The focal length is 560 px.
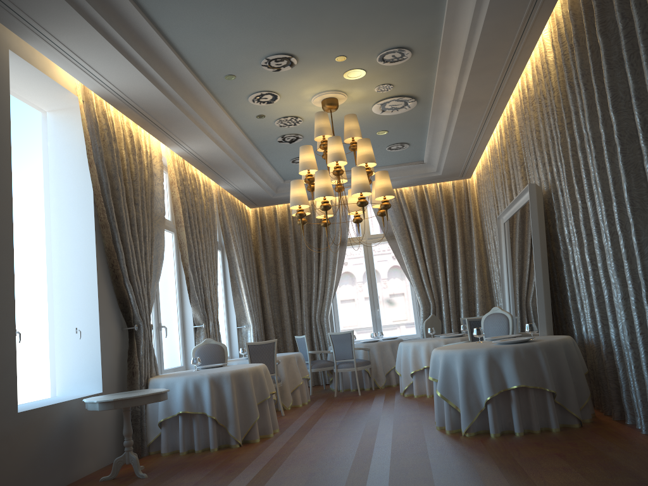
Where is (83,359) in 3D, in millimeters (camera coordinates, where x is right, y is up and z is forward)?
(-2632, -1280, 6151)

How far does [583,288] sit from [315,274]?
23.1ft

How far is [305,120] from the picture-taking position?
27.9ft

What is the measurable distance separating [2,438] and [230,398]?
7.71 feet

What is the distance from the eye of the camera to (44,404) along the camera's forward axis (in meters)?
5.26

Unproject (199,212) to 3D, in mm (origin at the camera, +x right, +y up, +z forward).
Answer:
(-2078, 513, 9376)

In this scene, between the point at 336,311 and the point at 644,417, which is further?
the point at 336,311

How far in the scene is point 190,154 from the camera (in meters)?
8.67

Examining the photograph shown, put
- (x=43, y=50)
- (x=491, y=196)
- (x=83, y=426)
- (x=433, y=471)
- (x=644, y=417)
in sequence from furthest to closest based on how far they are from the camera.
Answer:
(x=491, y=196)
(x=83, y=426)
(x=43, y=50)
(x=644, y=417)
(x=433, y=471)

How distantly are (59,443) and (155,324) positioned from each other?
2.85 metres

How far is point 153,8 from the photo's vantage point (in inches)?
208

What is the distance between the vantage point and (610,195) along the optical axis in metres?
5.09

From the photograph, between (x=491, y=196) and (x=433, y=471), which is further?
(x=491, y=196)

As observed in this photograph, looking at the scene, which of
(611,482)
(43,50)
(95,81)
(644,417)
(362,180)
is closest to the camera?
(611,482)

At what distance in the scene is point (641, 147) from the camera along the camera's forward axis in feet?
14.8

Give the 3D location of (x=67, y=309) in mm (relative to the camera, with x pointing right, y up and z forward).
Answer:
(-2860, -744, 6255)

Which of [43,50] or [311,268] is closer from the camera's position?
[43,50]

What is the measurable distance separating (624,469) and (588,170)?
9.45 ft

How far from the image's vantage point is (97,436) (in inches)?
231

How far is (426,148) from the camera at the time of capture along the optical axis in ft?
34.2

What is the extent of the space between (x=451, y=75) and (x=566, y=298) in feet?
10.3

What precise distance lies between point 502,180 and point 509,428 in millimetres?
4926

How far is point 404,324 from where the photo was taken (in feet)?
61.4
